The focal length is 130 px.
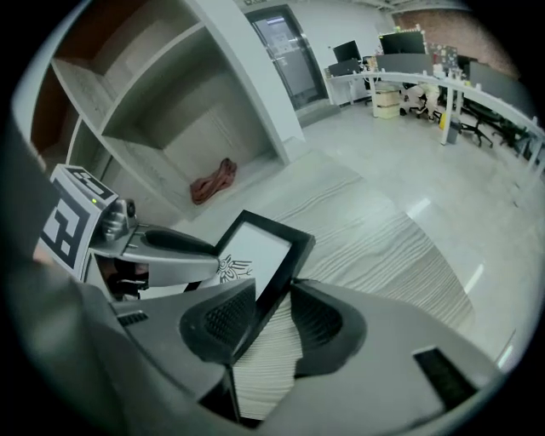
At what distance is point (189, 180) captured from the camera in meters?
0.325

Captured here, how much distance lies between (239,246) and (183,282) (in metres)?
0.074

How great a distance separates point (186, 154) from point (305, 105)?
3.303 m

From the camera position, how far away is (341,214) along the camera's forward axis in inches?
5.17

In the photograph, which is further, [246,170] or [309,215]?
[246,170]

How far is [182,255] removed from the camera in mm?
109

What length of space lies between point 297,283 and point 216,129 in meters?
0.357

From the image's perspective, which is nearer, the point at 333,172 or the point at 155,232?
the point at 155,232

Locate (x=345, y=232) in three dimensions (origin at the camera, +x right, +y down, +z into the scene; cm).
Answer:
(7.3, 1.8, 11.8)

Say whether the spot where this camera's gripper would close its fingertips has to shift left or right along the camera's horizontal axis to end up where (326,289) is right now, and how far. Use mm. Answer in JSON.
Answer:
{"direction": "right", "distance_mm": 45}

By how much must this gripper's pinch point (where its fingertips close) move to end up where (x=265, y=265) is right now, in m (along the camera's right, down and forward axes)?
(-0.001, 0.000, 0.022)

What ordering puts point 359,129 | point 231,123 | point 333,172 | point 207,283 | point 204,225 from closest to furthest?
1. point 207,283
2. point 333,172
3. point 204,225
4. point 231,123
5. point 359,129

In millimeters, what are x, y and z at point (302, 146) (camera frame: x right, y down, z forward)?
(67, -153, 263)

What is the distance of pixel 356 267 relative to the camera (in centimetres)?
9.5

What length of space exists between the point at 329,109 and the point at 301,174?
3.195 m

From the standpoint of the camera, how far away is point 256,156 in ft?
1.106

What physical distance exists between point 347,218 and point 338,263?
1.96 inches

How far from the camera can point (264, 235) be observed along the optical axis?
0.475 feet

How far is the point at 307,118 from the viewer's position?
7.502 ft

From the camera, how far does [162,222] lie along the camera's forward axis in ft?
1.301

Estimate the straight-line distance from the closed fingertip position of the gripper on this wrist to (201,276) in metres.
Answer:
0.074

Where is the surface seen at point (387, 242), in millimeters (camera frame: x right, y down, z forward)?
(105, 25, 93)

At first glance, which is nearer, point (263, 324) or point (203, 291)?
point (203, 291)

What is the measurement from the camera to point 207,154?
30.3cm

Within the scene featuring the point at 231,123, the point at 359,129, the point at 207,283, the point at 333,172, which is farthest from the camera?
the point at 359,129

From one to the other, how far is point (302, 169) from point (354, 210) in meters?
0.120

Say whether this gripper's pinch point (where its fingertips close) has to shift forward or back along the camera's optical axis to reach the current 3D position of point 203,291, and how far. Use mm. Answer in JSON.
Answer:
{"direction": "back", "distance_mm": 35}
